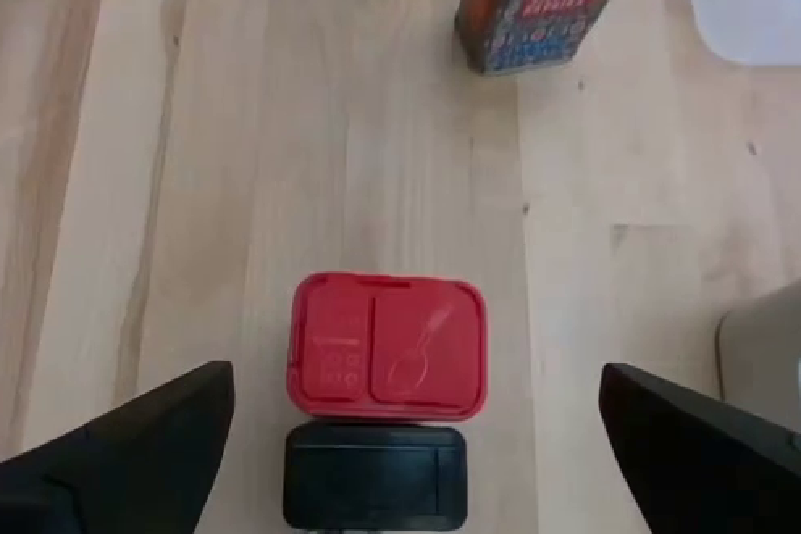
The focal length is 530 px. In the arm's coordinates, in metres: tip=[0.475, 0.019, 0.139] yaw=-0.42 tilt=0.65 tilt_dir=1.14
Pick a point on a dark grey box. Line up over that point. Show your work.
Dark grey box: pixel (377, 475)
Going straight down, the gripper lands at: (398, 404)
Error right in the image ≈ -0.007 m
Error up in the image ≈ -0.022 m
Image right, in the arm's axes = (cos(yaw), sin(yaw)) = (cos(-0.42), sin(-0.42)) = (0.913, -0.408)
Image up, in the arm's axes = (-sin(yaw), cos(yaw)) = (0.408, 0.913)
Move = error right × image right + error up × image up = -0.007 × (0.913, -0.408) + (-0.022) × (0.408, 0.913) = (-0.015, -0.017) m
New position = tip + move = (0.475, 0.019) + (-0.015, -0.017) = (0.460, 0.002) m
Distance to move = √((-0.015)² + (-0.017)²) = 0.023 m
Lined up already (within 0.02 m)? 0.023 ≥ 0.02, so no
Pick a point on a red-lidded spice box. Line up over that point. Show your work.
Red-lidded spice box: pixel (385, 342)
Going straight down, the gripper lands at: (398, 404)
Error right in the image ≈ -0.004 m
Error up in the image ≈ 0.019 m
Image right, in the arm's axes = (cos(yaw), sin(yaw)) = (cos(-0.42), sin(-0.42)) = (0.913, -0.408)
Image up, in the arm's axes = (-sin(yaw), cos(yaw)) = (0.408, 0.913)
Move = error right × image right + error up × image up = -0.004 × (0.913, -0.408) + 0.019 × (0.408, 0.913) = (0.004, 0.019) m
New position = tip + move = (0.475, 0.019) + (0.004, 0.019) = (0.479, 0.038) m
Distance to move = √(0.004² + 0.019²) = 0.019 m
Lined up already (within 0.02 m)? 0.019 < 0.02, so yes
